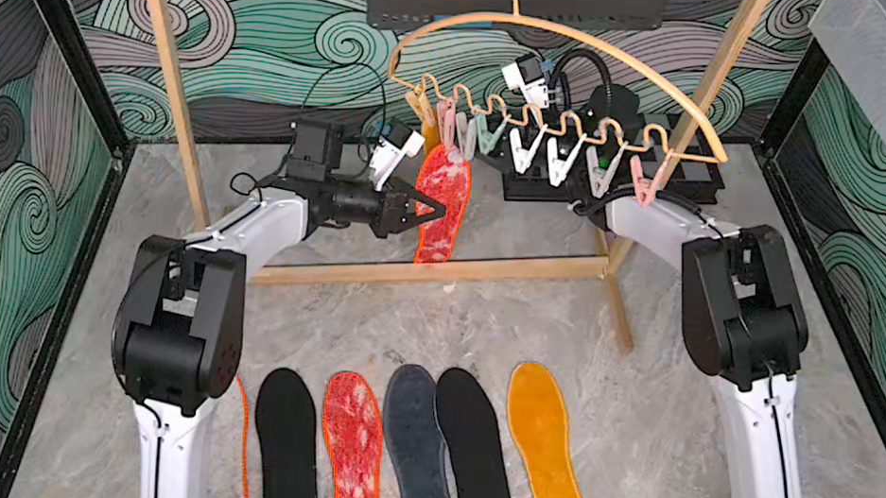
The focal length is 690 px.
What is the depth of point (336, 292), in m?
1.034
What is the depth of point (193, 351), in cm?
57.0
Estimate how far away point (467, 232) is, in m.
1.108
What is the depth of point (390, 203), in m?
0.861
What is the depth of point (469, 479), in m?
0.842
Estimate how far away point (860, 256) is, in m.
1.043
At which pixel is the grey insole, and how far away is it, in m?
(416, 434), 0.890 m
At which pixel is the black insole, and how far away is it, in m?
(285, 401), 0.926 m
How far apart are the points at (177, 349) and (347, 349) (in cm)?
42.7
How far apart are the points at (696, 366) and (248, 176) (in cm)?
49.7
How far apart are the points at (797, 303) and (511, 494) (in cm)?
41.4
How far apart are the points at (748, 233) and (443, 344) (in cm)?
46.6
